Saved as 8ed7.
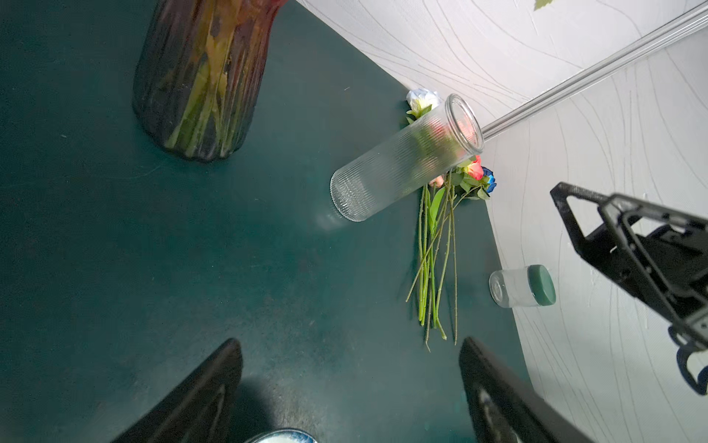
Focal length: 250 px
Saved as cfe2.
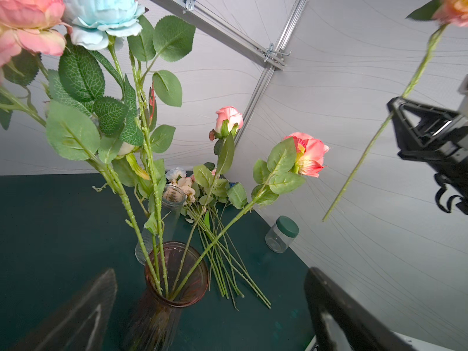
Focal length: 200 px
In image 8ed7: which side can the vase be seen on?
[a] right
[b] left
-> [b] left
